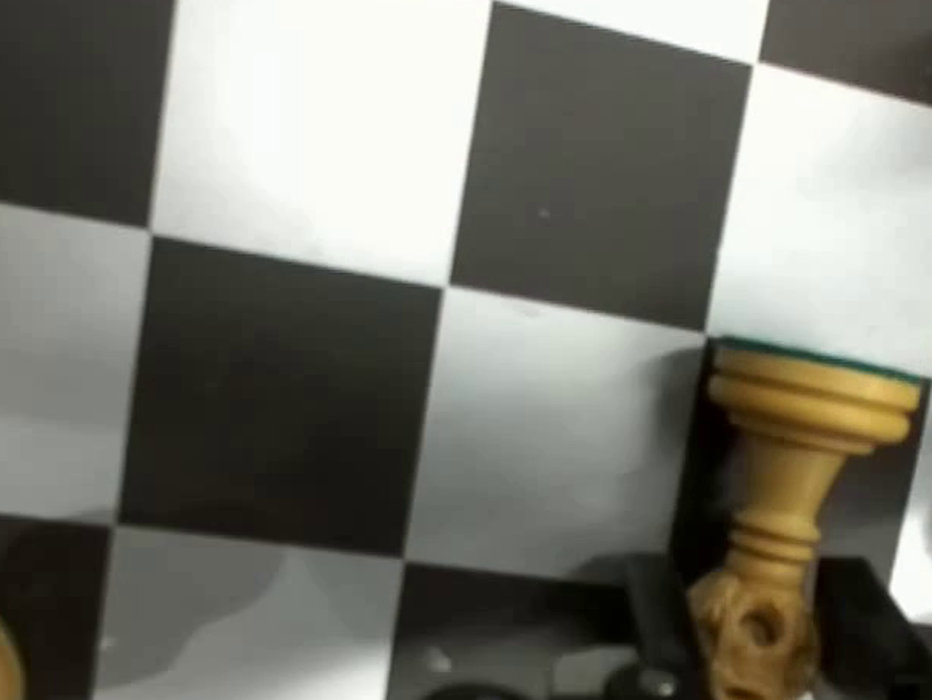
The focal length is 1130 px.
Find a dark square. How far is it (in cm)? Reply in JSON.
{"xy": [607, 119], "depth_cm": 16.0}
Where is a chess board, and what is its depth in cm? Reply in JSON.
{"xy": [224, 261], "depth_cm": 15.1}
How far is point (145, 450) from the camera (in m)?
0.152
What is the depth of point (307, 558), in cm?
16.0
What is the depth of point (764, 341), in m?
0.168
